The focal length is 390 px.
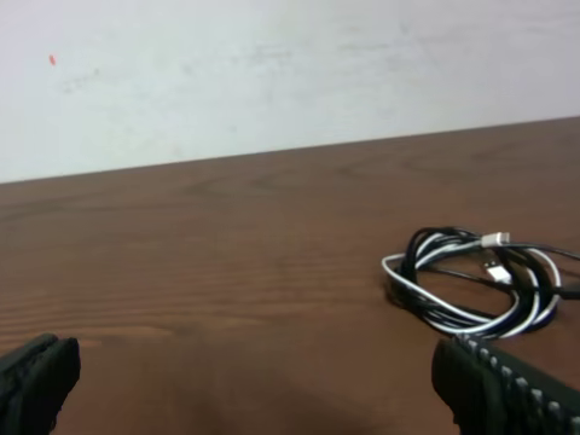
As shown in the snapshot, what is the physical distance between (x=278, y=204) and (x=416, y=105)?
0.298m

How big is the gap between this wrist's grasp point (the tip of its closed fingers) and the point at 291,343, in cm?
21.5

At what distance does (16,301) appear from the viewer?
34.6 cm

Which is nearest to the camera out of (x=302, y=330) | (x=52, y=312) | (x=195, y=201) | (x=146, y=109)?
(x=302, y=330)

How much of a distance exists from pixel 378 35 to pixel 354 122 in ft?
0.410

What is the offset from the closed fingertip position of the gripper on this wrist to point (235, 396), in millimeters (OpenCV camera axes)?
(-29, 88, 168)

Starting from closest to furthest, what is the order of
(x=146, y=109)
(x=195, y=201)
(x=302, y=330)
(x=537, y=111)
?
1. (x=302, y=330)
2. (x=195, y=201)
3. (x=146, y=109)
4. (x=537, y=111)

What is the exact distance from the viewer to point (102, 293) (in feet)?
1.161

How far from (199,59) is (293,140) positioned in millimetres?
181

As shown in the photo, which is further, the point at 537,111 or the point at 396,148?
the point at 537,111

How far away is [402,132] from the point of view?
63.9 centimetres

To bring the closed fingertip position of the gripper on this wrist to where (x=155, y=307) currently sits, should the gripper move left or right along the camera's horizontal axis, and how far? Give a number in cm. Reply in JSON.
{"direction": "left", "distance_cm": 11.0}

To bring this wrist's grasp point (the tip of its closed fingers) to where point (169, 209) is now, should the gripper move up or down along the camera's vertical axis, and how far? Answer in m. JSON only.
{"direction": "up", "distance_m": 0.044}

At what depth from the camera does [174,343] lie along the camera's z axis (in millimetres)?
302

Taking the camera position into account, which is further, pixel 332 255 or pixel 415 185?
pixel 415 185

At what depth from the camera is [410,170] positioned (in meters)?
0.533

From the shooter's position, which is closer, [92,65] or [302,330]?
[302,330]

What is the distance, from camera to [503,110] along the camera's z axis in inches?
25.61

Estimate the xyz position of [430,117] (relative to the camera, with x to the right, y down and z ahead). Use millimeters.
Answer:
(220, -157, 635)

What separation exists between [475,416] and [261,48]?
53.3 centimetres

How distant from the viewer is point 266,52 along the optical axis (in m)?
0.541

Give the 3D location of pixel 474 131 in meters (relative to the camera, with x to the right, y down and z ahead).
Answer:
(0.289, -0.136, 0.641)

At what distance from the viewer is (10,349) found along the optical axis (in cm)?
30.0

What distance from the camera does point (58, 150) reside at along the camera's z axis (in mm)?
557

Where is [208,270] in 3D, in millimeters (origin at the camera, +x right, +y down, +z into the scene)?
(-80, 51, 378)

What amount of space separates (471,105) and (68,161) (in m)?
0.630

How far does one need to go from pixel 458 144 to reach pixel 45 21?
59.1cm
